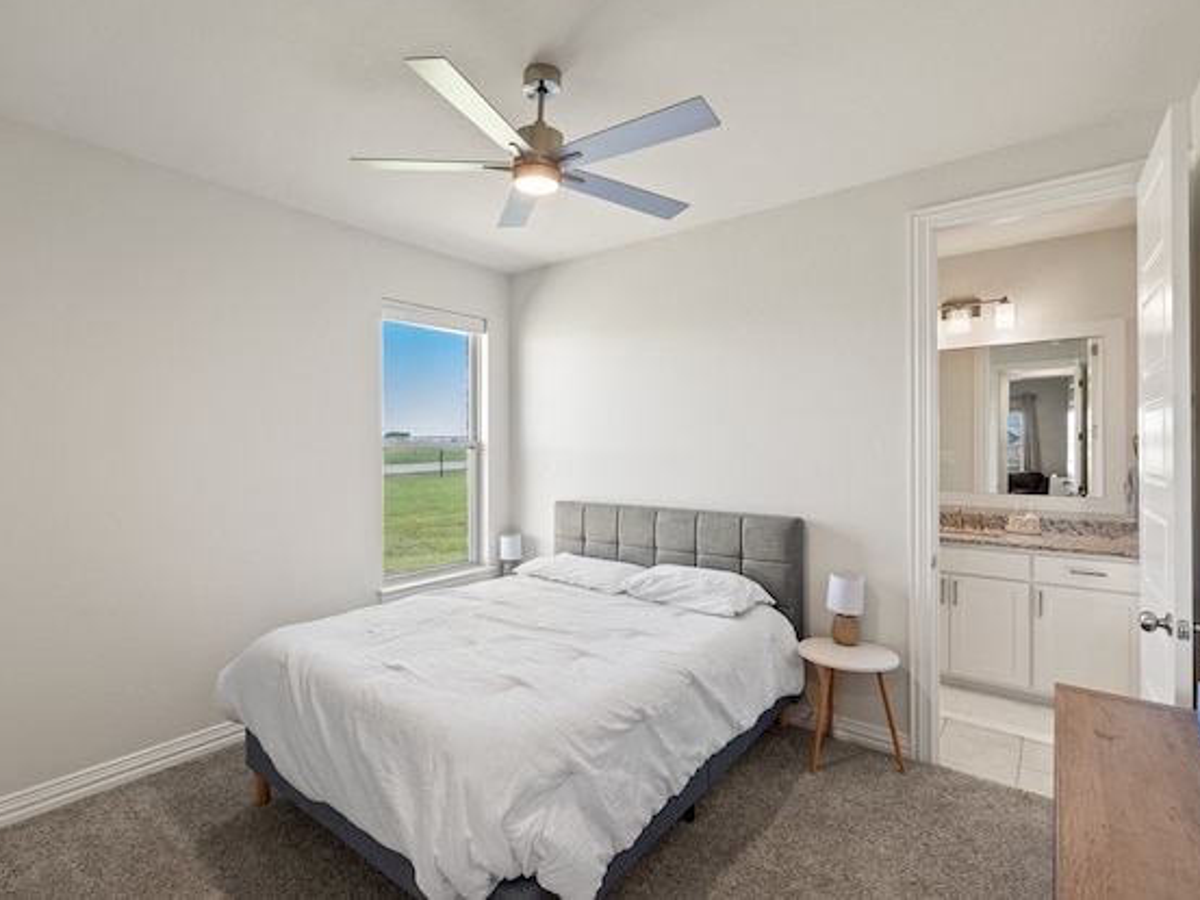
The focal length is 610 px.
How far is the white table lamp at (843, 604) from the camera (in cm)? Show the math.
Opposite edges: (845, 572), (845, 646)
True size ≈ 33.9 cm
Size in pixels = 646 - 572 = 74 px
Depth = focal length × true size / size in pixels = 610 × 33.9 / 74 = 279.4 cm
